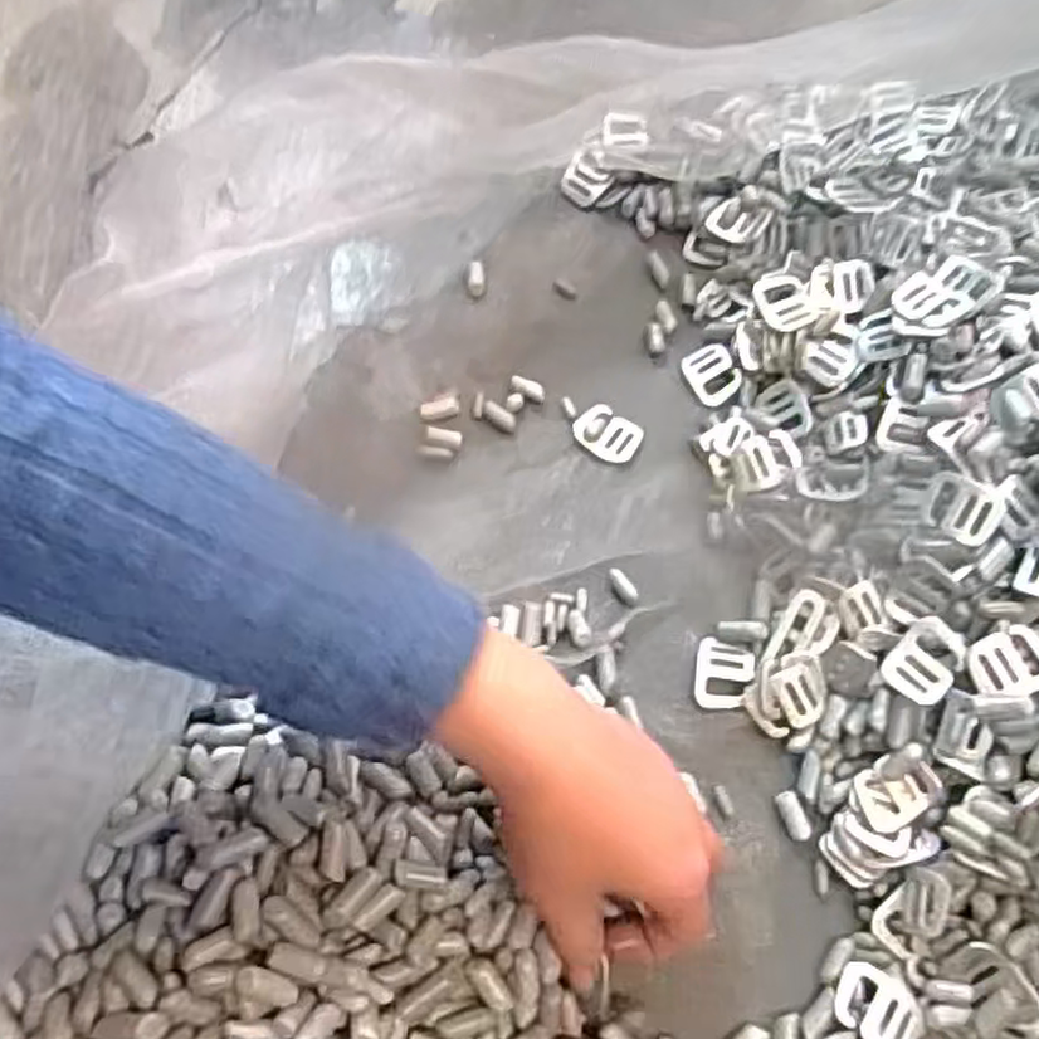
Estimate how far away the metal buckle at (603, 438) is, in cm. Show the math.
Opposite edges: (576, 416), (636, 454)
Physical size ≈ 3.7 cm
Size in the image = sqrt((636 - 576)^2 + (454 - 416)^2) = 71 px
Focal length ≈ 930 px
Distance = focal length * physical size / size in the image = 930 * 3.7 / 71 = 48.5 cm
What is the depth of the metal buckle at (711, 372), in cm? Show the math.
Opposite edges: (696, 350), (728, 401)
Physical size ≈ 3.3 cm
Size in the image = sqrt((728 - 696)^2 + (401 - 350)^2) = 60 px
Distance = focal length * physical size / size in the image = 930 * 3.3 / 60 = 51.1 cm
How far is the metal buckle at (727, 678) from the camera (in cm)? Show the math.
Opposite edges: (711, 636), (711, 711)
Physical size ≈ 3.4 cm
Size in the image = 711 - 636 = 75 px
Distance = focal length * physical size / size in the image = 930 * 3.4 / 75 = 42.2 cm
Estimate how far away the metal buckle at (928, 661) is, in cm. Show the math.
Opposite edges: (949, 626), (898, 693)
Physical size ≈ 3.5 cm
Size in the image = sqrt((949 - 898)^2 + (693 - 626)^2) = 84 px
Distance = focal length * physical size / size in the image = 930 * 3.5 / 84 = 38.8 cm
